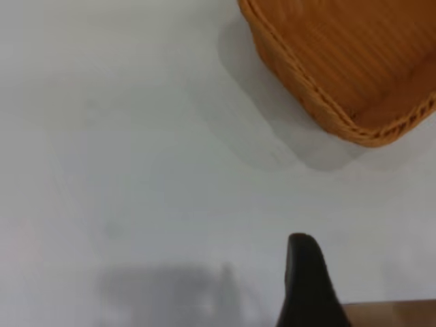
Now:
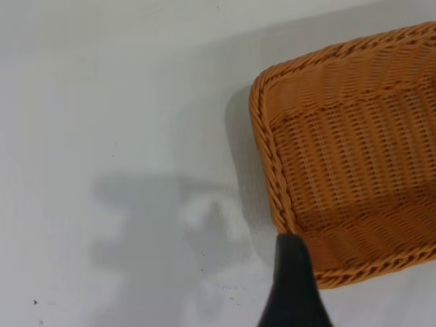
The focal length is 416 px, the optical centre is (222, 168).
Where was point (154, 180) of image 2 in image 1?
[228, 30]
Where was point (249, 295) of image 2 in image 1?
[294, 154]
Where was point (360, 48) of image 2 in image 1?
out of view
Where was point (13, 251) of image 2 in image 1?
[88, 54]
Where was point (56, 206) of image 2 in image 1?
[136, 28]
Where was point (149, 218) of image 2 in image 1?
[215, 61]
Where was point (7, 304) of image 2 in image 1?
[68, 95]
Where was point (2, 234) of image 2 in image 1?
[83, 37]
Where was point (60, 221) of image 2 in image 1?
[136, 41]
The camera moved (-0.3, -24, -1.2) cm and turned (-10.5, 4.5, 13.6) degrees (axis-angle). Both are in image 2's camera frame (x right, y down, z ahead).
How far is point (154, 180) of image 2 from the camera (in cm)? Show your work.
Match in image 1: (228, 30)
Lens distortion: small
With the camera's turn undone = (228, 30) rotated by (10.5, -4.5, -13.6) degrees = (150, -55)
Parallax in y = -55 − 180 = -235 px
Pixels from centre = -55 − 168 = -223 px
Depth = (focal length × move down − pixels from centre × move ahead) ÷ parallax = (416 × (-24) − (-223) × (-1.2)) ÷ (-235) = (-9984 − 267.6) ÷ (-235) = -10251.6 ÷ (-235) = 43.6 cm
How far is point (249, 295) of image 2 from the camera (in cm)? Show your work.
Match in image 1: (294, 154)
Lens distortion: small
With the camera's turn undone = (294, 154) rotated by (10.5, -4.5, -13.6) degrees = (248, 64)
Parallax in y = 64 − 295 = -231 px
Pixels from centre = 64 − 168 = -104 px
Depth = (focal length × move down − pixels from centre × move ahead) ÷ parallax = (416 × (-24) − (-104) × (-1.2)) ÷ (-231) = (-9984 − 124.8) ÷ (-231) = -10108.8 ÷ (-231) = 43.8 cm
